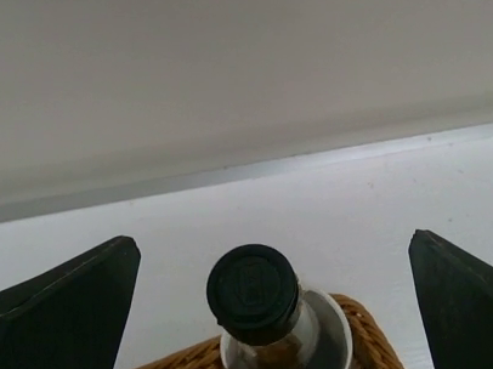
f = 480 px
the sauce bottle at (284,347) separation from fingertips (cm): 5.4
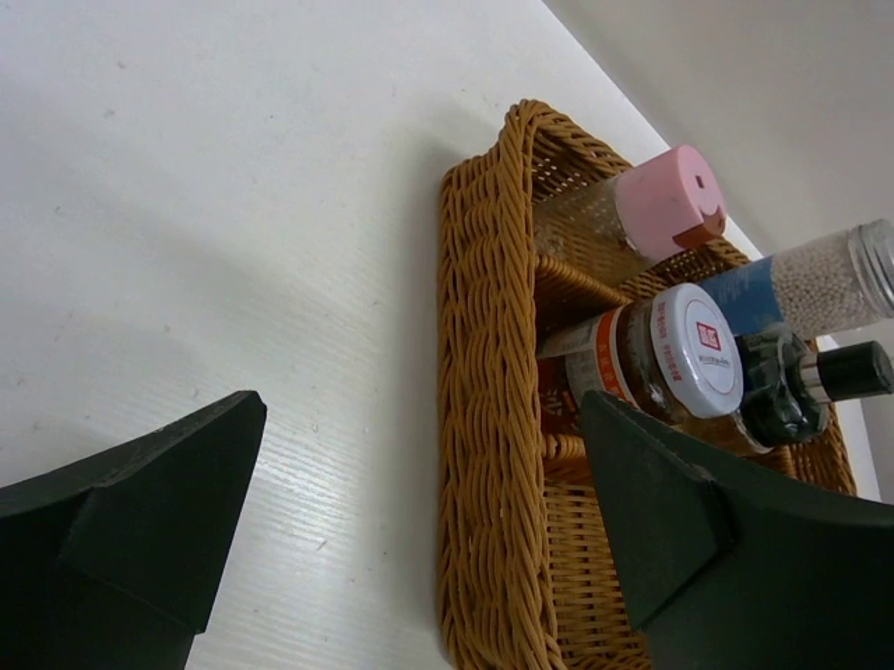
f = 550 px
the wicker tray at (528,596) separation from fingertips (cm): 9.2
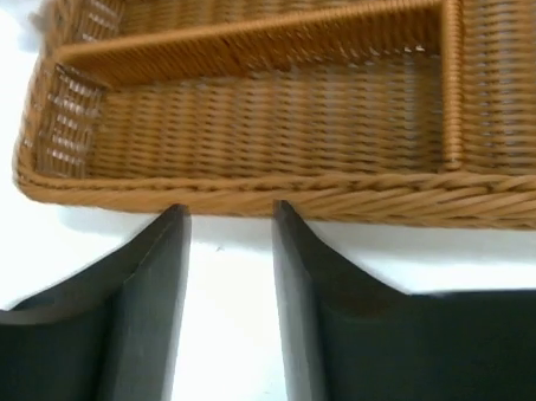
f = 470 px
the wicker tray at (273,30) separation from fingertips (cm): 14.0
